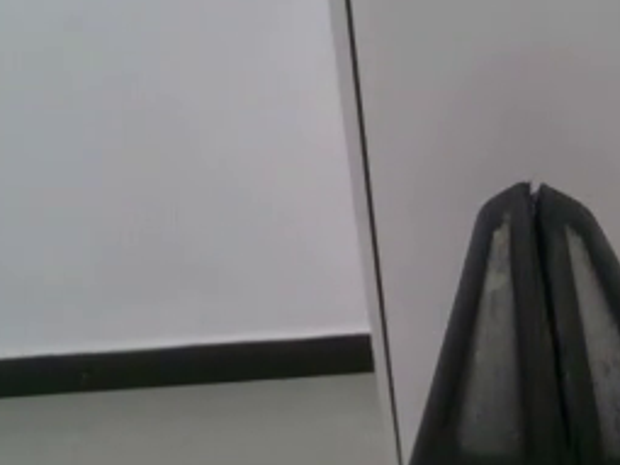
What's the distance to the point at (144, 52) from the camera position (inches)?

34 inches.

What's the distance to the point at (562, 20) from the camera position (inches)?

19 inches.

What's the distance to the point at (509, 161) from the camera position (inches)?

22 inches.

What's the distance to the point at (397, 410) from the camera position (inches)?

29 inches.

